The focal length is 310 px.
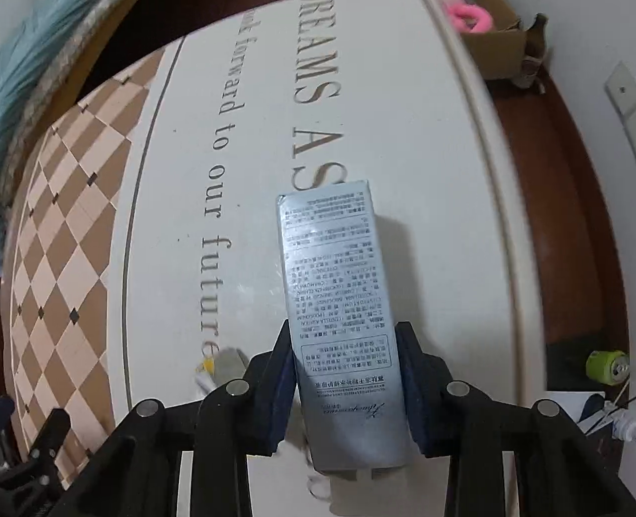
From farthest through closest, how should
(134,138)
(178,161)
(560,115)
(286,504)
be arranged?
(560,115) > (134,138) > (178,161) > (286,504)

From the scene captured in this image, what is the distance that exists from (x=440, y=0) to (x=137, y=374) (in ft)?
1.180

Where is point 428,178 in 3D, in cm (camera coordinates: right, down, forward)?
(5.4, -4.0, 14.2)

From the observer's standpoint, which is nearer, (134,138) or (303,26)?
(303,26)

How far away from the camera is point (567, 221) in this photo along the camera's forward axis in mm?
488

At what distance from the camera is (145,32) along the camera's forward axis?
1.115 m

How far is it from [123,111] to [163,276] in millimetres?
188

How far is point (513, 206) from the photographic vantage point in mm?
128

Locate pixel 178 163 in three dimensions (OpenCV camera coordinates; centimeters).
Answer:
(-9.6, -6.3, 18.9)

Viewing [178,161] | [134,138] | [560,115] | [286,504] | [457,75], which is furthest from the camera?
[560,115]

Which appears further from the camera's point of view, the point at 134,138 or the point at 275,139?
the point at 134,138

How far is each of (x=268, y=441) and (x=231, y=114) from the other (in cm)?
19.1

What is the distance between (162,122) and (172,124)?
0.048ft

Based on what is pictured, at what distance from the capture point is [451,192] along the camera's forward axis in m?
0.137

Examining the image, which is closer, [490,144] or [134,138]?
[490,144]

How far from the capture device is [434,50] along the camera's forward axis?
0.157 meters

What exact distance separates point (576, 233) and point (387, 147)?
0.599 meters

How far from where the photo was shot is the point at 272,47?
19.3 centimetres

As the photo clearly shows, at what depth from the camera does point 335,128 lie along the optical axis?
0.162 metres

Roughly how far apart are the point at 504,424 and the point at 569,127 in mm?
727

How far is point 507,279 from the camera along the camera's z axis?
0.122m

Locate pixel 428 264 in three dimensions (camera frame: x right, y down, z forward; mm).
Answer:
(50, 3, 134)

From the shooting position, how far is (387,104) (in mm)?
156
